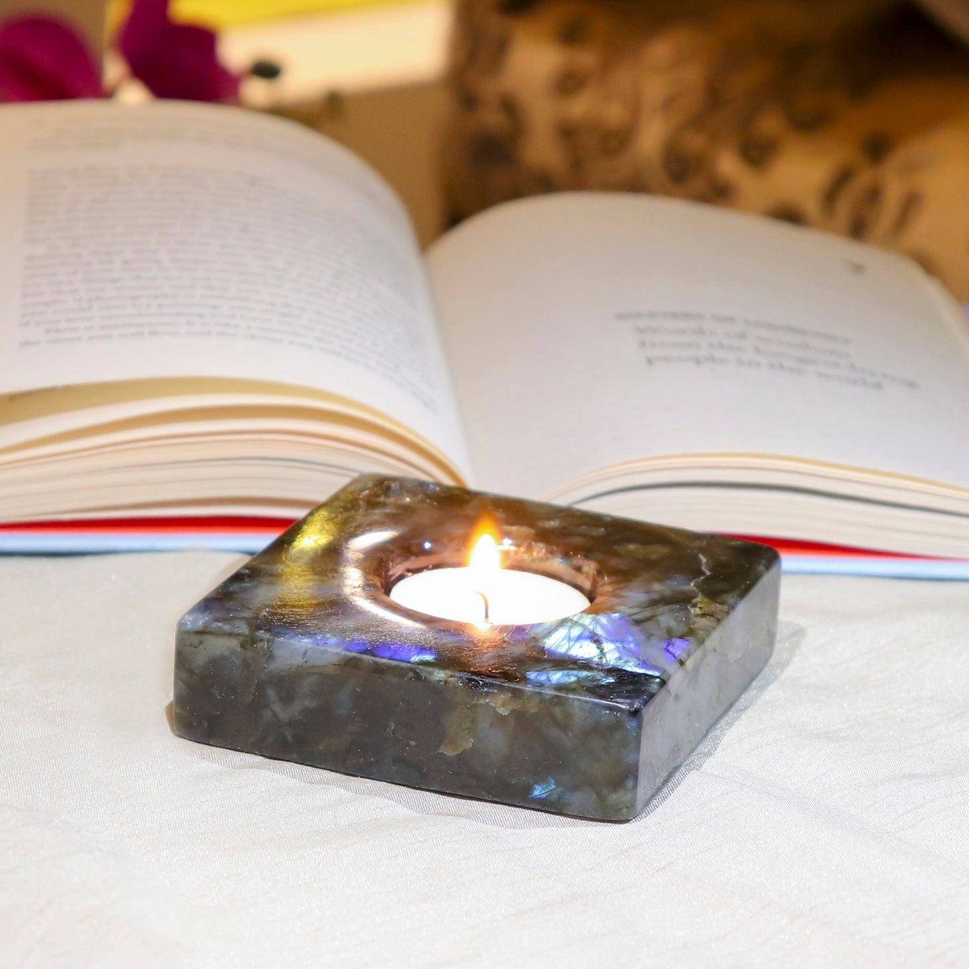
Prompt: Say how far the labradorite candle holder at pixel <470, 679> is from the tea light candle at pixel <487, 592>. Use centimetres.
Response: ~4.9 centimetres.

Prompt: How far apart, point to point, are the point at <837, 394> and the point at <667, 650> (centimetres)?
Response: ~16.9 centimetres.

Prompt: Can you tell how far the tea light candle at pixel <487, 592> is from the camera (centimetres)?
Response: ~40.7 centimetres.

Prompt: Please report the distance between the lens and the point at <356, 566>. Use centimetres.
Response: ~39.9 centimetres.

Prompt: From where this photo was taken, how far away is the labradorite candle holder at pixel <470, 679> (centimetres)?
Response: ~35.9 centimetres.

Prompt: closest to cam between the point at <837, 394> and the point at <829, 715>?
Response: The point at <829, 715>.

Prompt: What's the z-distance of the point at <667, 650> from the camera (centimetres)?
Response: ~37.2 centimetres.

